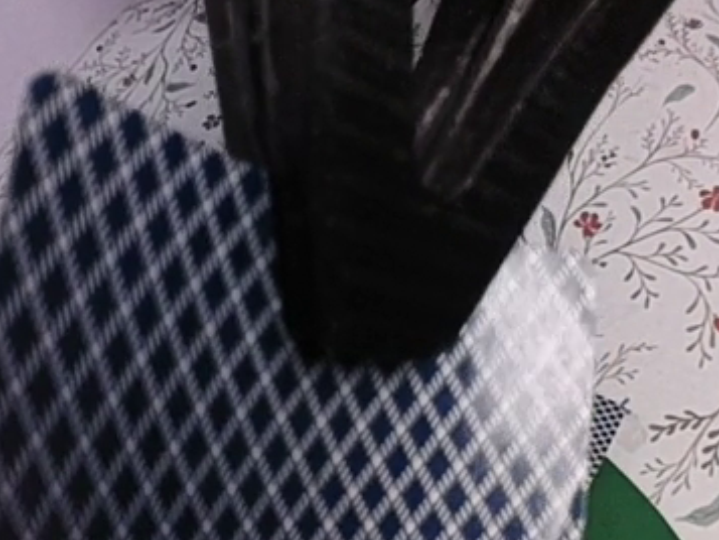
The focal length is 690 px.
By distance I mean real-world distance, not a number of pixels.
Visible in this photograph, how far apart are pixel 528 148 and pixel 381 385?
0.03 m

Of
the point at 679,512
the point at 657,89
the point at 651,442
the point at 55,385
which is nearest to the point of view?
the point at 55,385

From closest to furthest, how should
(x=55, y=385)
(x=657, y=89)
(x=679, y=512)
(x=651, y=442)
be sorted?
1. (x=55, y=385)
2. (x=679, y=512)
3. (x=651, y=442)
4. (x=657, y=89)

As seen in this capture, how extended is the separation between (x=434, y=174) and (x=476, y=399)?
0.072 feet

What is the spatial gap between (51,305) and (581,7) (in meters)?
0.06

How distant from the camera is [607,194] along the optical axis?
361 mm

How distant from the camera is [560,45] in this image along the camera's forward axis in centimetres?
6.2

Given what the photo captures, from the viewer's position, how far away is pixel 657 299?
31.8 cm

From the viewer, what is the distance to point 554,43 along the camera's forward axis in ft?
0.20

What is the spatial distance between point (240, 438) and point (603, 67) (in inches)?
1.92

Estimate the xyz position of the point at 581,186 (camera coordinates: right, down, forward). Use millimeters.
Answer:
(124, -47, 369)

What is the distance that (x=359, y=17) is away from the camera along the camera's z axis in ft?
0.16

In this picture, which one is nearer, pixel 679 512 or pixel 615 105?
pixel 679 512

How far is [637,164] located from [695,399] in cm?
14.3

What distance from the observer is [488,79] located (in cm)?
6.4

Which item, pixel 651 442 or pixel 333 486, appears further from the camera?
pixel 651 442

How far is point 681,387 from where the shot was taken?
0.954 feet

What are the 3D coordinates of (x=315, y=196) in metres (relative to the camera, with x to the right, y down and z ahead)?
(-0.003, -0.006, 0.053)

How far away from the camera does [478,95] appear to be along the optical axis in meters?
0.06

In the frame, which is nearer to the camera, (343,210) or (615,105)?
(343,210)

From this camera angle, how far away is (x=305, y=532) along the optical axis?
0.183 ft

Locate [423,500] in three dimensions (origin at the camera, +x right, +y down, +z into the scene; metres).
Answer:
(0.006, 0.021, 0.061)
